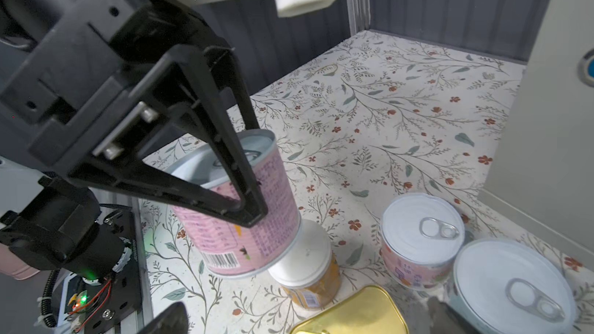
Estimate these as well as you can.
[request] Does the pink-labelled tin at (245,244) appear on the right-hand side relative to the gripper?
[reply] No
[request] How much farther forward along the tool axis is the pink-labelled tin at (245,244) than the fingertips (millimeters)?
[reply] Roughly 49 millimetres
